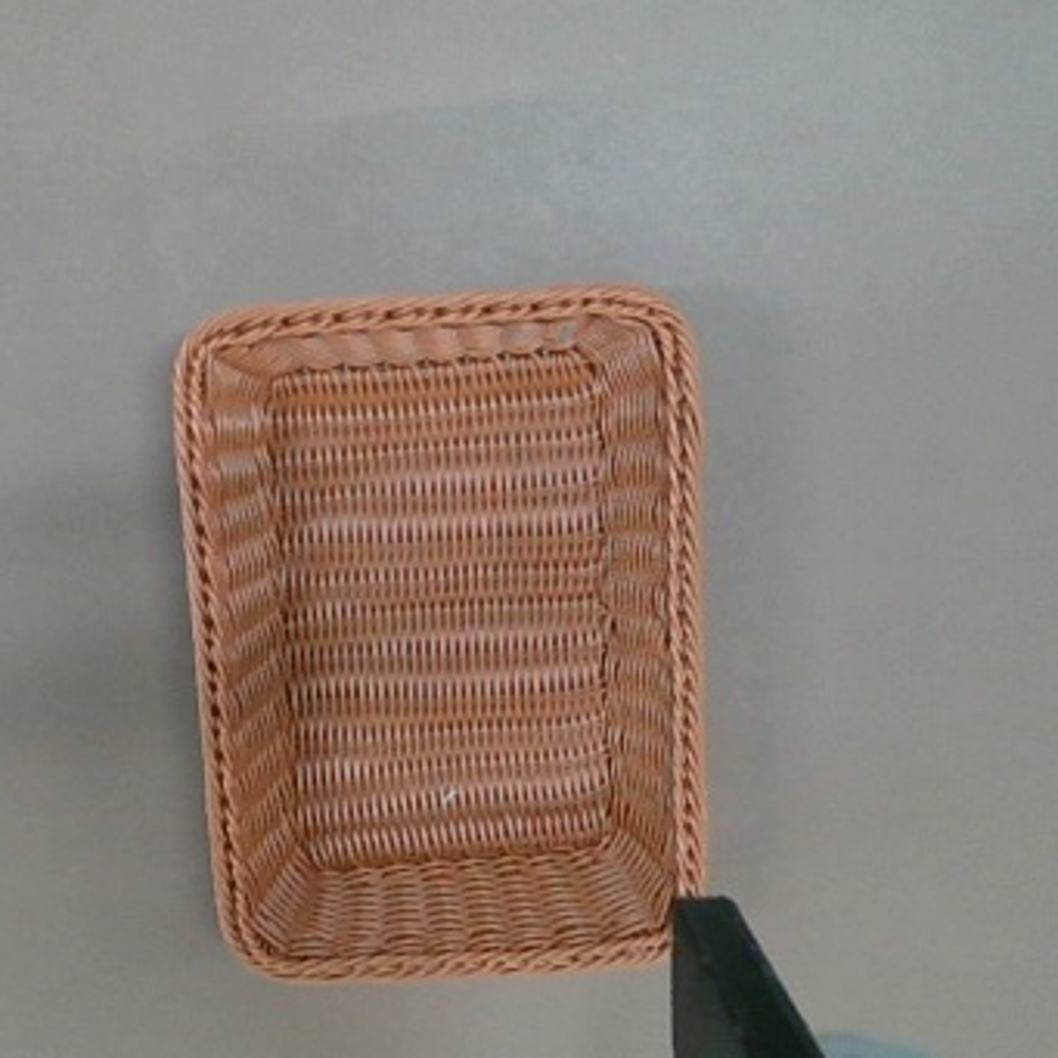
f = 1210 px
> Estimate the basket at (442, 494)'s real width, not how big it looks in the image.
0.242 m
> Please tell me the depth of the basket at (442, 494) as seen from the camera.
0.624 m
